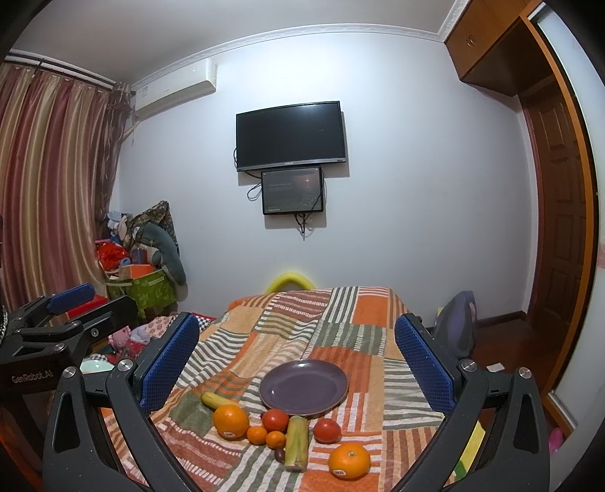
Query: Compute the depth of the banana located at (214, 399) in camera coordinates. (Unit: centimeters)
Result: It's roughly 39.0cm from the lens.
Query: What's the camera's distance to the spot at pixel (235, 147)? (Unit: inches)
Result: Maybe 60.8in.
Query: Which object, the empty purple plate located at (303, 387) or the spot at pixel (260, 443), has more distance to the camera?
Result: the empty purple plate located at (303, 387)
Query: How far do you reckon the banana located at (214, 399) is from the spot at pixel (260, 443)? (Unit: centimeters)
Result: Best guess: 14.5cm.
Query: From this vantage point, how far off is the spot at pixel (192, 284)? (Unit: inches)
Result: About 69.6in from the camera.
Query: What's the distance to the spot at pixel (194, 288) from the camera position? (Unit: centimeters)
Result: It's 177.1cm away.
